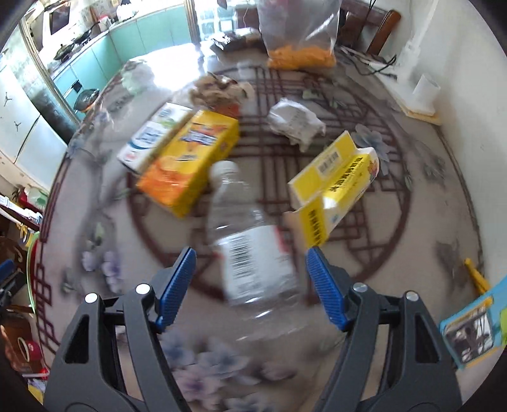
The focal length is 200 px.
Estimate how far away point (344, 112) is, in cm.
28.1
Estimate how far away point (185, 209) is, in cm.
20.0
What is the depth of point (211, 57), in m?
0.375
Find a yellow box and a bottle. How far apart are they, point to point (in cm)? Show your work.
Yellow box: at (175, 179), depth ~ 18.8 cm
Bottle: at (259, 279), depth ~ 12.7 cm
Offset in the image plane ~ 11.3 cm
Depth offset = 18.8 - 12.7 = 6.1 cm
Total distance = sqrt(offset in the image plane**2 + depth offset**2) = sqrt(11.3**2 + 6.1**2) = 12.8 cm
